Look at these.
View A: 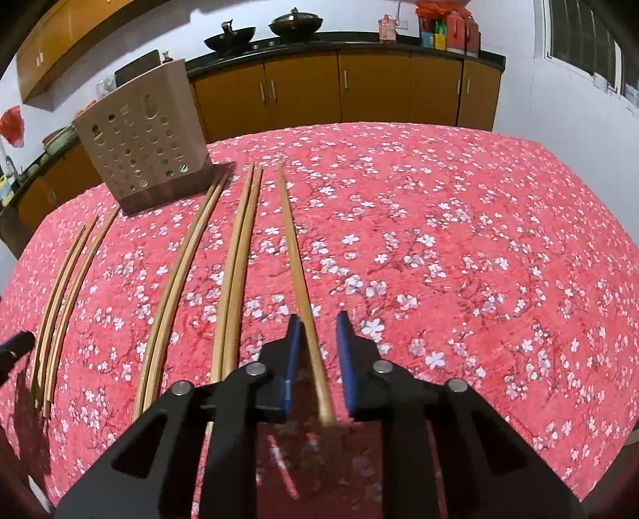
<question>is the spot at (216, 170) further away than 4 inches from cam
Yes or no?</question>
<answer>Yes</answer>
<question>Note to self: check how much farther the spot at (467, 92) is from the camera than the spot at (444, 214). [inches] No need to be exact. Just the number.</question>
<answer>36</answer>
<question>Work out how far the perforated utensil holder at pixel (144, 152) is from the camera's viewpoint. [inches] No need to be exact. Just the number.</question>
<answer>7</answer>
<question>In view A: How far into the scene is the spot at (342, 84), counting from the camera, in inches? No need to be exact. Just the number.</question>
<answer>42</answer>
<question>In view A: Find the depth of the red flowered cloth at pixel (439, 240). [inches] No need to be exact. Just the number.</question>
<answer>6</answer>
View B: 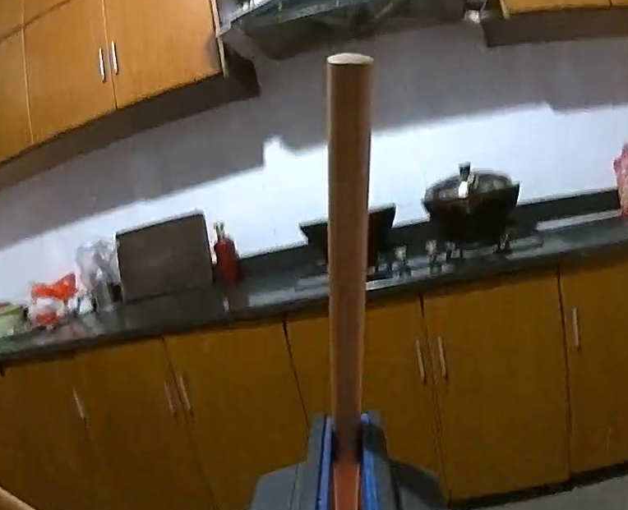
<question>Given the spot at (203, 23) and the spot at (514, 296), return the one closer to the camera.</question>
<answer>spot at (514, 296)</answer>
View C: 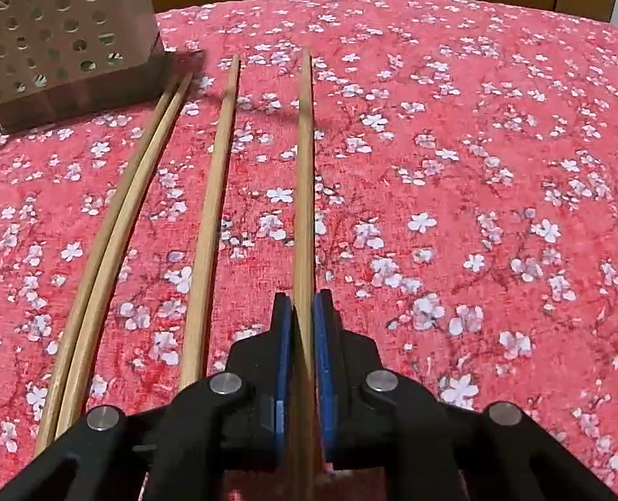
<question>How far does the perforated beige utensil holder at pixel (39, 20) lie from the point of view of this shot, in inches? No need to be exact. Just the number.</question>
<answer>6</answer>
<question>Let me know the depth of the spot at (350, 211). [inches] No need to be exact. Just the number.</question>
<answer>6</answer>
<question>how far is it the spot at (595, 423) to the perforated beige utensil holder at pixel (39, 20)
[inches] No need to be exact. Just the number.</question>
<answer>12</answer>
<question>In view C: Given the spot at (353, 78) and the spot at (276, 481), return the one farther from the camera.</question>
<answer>spot at (353, 78)</answer>
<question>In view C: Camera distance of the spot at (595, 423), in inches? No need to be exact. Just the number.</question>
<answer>4</answer>
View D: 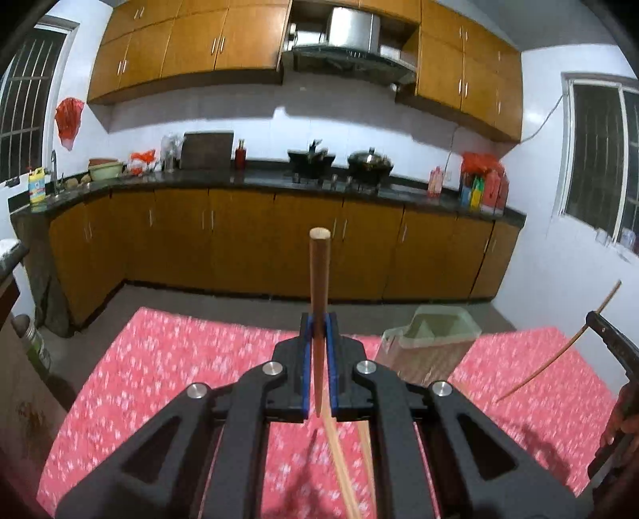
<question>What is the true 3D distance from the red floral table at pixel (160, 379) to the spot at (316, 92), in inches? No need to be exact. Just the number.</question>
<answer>76</answer>
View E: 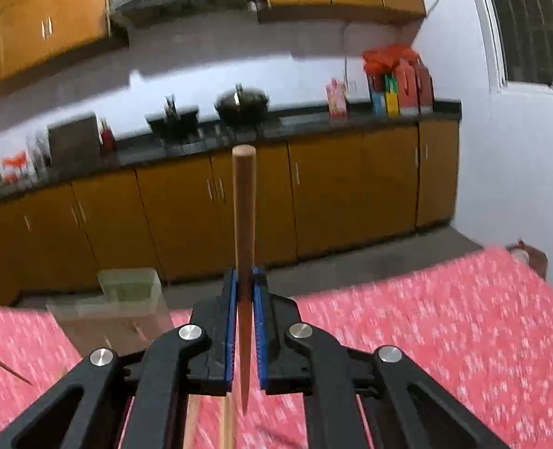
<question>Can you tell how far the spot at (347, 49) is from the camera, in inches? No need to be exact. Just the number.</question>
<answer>69</answer>
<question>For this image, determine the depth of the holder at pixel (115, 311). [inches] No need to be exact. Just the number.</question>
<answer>10</answer>
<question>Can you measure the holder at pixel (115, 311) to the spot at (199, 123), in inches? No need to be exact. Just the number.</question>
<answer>68</answer>
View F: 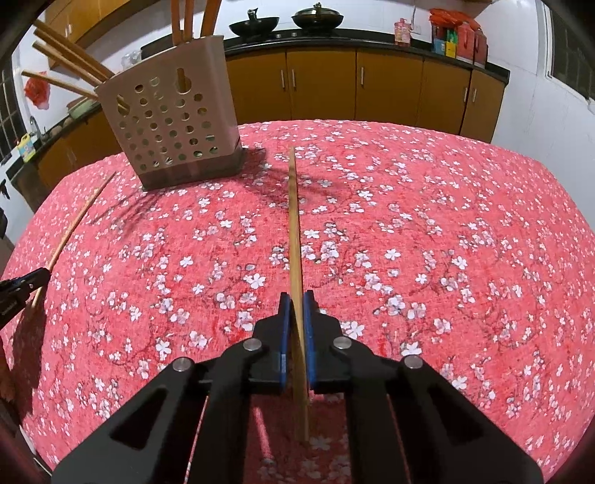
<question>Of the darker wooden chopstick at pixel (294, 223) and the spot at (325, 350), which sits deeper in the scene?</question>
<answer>darker wooden chopstick at pixel (294, 223)</answer>
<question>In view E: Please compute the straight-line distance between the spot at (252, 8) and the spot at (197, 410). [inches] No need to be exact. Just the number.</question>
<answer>81</answer>
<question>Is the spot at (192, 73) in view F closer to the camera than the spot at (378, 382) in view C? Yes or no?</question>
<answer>No</answer>
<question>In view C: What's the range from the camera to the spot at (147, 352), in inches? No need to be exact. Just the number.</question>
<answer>5</answer>
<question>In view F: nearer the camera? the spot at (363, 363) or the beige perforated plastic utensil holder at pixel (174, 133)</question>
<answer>spot at (363, 363)</answer>
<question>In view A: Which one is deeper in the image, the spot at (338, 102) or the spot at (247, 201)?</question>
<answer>spot at (338, 102)</answer>
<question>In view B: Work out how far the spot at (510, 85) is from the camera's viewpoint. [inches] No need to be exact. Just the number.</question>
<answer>68</answer>
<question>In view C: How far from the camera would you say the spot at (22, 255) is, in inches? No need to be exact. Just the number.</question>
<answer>6</answer>
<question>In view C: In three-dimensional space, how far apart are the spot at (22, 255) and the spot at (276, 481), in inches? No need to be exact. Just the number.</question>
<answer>6</answer>
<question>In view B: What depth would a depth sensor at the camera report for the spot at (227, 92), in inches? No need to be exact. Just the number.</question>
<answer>70</answer>
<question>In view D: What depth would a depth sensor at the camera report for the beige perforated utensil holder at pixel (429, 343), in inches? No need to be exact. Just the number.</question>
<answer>10</answer>
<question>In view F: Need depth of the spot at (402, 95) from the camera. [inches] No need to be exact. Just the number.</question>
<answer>42</answer>
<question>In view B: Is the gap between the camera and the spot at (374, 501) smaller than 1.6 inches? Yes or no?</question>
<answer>No</answer>
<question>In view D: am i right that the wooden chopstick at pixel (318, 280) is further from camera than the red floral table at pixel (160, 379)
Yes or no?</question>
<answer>No</answer>
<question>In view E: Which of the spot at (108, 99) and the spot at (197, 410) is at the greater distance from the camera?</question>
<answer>spot at (108, 99)</answer>
